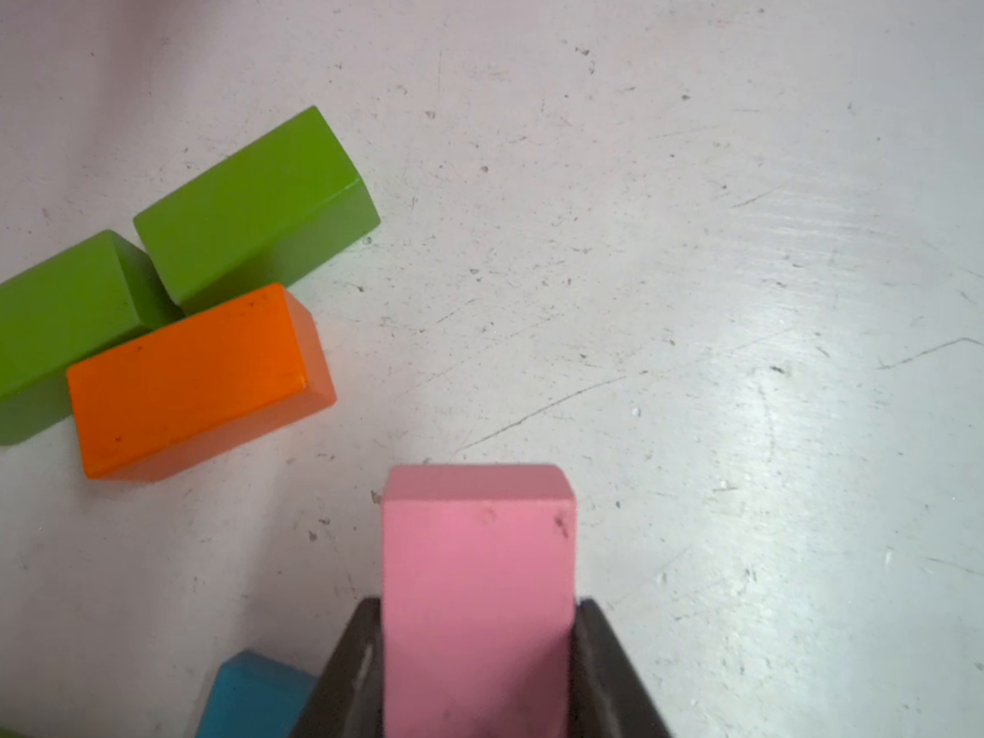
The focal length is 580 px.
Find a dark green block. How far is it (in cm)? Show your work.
Pixel: (249, 226)
Endpoints: (162, 279), (352, 163)
Apparent size = sqrt((352 - 162)**2 + (279 - 163)**2) = 223 px
Actual size ~ 5.9 cm
Distance from the camera = focal length * actual size / apparent size = 580 * 5.9 / 223 = 15.3 cm
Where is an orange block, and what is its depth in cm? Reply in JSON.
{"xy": [226, 376], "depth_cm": 14.8}
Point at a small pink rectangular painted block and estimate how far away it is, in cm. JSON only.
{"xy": [478, 526], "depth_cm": 8.4}
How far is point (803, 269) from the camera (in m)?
0.18
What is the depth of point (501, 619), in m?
0.08
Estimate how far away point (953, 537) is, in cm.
15.8
